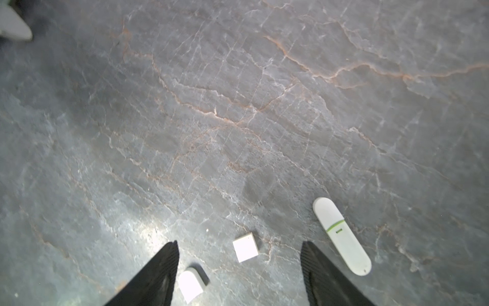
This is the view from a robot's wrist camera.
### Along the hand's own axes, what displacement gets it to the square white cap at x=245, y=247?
4 mm right / 43 mm down / 33 mm forward.

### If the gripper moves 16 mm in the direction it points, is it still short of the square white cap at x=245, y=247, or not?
Yes.

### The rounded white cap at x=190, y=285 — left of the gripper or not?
Yes.

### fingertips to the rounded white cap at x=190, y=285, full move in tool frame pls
42 mm left / 71 mm down / 19 mm forward.

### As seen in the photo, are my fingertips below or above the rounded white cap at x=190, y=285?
Above.

